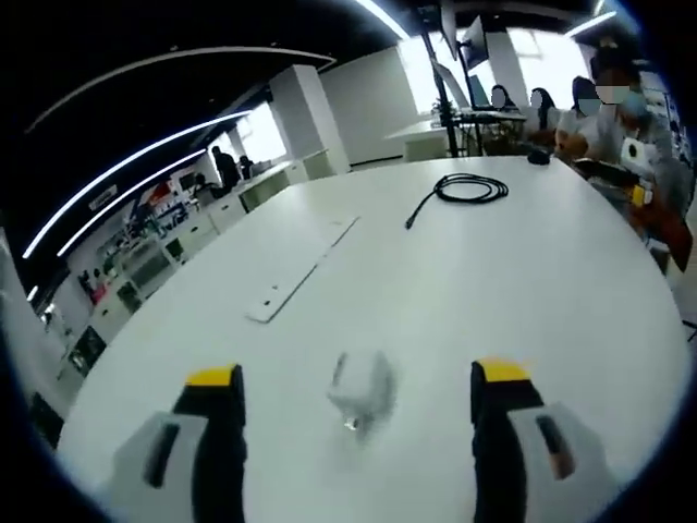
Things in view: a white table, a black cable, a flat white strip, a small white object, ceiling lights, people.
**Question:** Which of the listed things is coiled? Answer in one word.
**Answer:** Cable

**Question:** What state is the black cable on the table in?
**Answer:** Coiled in a loop

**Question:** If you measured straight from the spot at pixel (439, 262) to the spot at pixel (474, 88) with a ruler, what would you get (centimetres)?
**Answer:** 162.9

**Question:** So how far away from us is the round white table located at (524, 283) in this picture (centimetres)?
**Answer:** 19.7

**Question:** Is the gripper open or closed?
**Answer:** The gripper is open.

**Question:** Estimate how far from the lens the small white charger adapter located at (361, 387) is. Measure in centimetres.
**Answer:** 13.9

